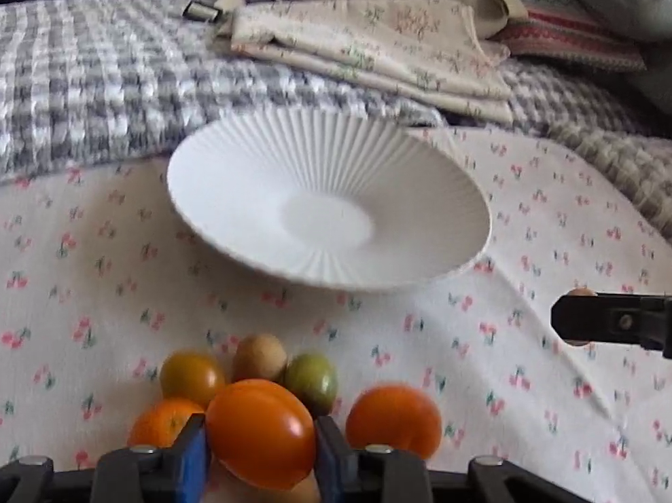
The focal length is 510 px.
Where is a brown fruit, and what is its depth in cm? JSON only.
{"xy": [261, 356], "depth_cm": 24.4}
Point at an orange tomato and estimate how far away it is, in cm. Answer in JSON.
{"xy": [261, 432], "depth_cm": 13.3}
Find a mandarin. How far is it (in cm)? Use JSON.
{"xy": [161, 422], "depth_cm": 20.4}
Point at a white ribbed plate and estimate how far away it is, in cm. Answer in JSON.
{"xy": [324, 208], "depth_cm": 36.2}
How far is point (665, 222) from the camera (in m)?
0.365
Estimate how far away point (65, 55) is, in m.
0.413
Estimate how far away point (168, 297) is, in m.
0.292
